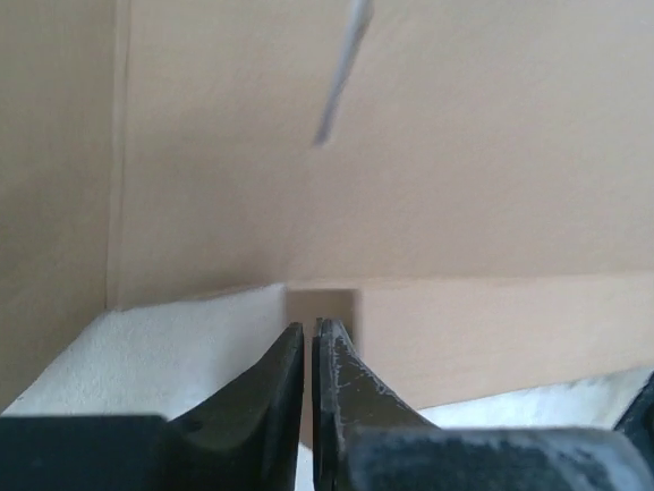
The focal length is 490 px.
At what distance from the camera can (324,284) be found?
218 mm

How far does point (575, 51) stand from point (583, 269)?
13.6cm

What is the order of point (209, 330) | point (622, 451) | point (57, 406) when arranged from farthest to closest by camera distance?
point (209, 330)
point (57, 406)
point (622, 451)

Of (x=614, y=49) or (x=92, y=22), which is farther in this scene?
(x=614, y=49)

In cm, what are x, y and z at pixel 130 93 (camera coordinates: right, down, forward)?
(-6.0, -4.6, 15.0)

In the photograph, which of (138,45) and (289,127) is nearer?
(138,45)

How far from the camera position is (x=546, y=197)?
23.3cm

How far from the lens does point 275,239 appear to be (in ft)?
0.643

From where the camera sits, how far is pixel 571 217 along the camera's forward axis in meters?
0.247

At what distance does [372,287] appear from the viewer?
22.6 centimetres

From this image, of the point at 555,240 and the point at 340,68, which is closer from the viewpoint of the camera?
the point at 340,68

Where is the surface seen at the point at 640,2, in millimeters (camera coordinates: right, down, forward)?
(125, -96, 187)

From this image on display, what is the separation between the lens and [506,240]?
24.1 centimetres

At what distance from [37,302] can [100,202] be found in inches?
1.40

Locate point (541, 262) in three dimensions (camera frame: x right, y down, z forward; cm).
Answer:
(11.7, 0.9, 26.1)

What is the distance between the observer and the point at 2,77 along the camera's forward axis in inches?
4.65

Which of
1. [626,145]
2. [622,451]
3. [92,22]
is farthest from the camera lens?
[626,145]

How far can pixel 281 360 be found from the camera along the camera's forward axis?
11.3 cm

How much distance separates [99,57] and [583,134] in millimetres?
197

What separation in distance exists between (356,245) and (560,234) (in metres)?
0.117

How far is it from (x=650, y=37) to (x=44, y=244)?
0.796 ft

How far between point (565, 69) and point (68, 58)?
180 millimetres

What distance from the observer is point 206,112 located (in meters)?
0.161
